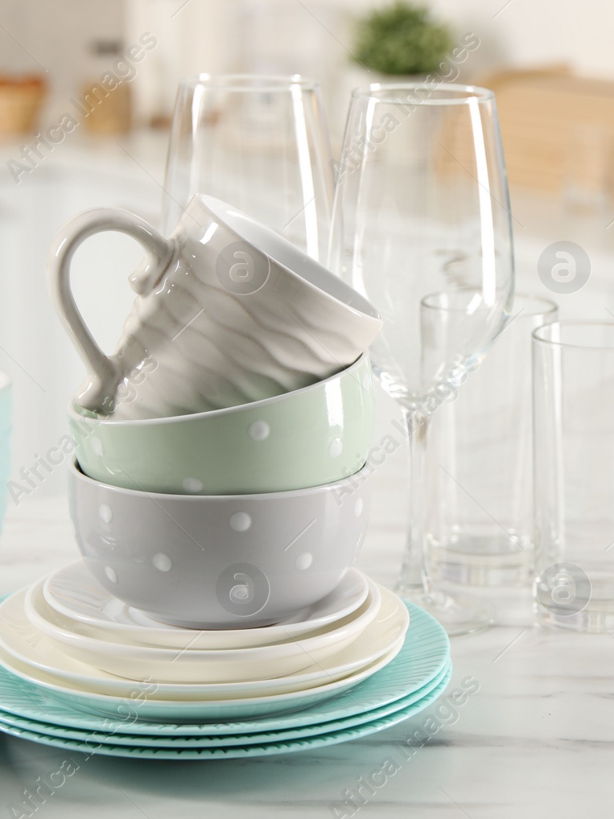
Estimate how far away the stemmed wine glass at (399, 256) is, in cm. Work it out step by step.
Edge pixels: (447, 82), (447, 630)
Real span ≈ 26.4 cm
Apparent span = 630 − 82 = 548 px
Focal length ≈ 2680 px
Depth = focal length × real span / apparent span = 2680 × 26.4 / 548 = 129.1 cm
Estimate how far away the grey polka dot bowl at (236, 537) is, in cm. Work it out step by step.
Edge pixels: (70, 516), (367, 525)
Real span ≈ 13.4 cm
Apparent span = √((367 − 70)² + (525 − 516)²) = 297 px
Depth = focal length × real span / apparent span = 2680 × 13.4 / 297 = 120.9 cm
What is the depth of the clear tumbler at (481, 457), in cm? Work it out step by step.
Edge pixels: (478, 296), (455, 584)
Real span ≈ 15.1 cm
Apparent span = √((478 − 455)² + (584 − 296)²) = 289 px
Depth = focal length × real span / apparent span = 2680 × 15.1 / 289 = 140.0 cm
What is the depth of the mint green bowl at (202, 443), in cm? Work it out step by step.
Edge pixels: (80, 466), (374, 411)
Real span ≈ 13.4 cm
Apparent span = √((374 − 80)² + (466 − 411)²) = 299 px
Depth = focal length × real span / apparent span = 2680 × 13.4 / 299 = 120.1 cm
